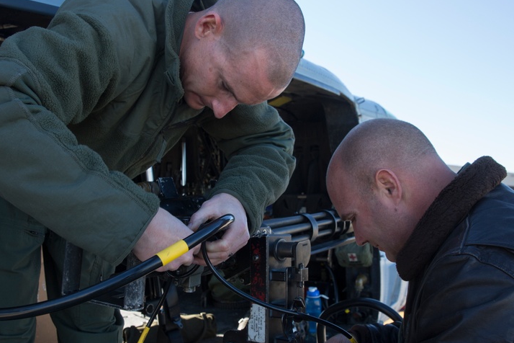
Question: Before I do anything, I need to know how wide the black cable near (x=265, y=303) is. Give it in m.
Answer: 0.01

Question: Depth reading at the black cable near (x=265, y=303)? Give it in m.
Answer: 1.40

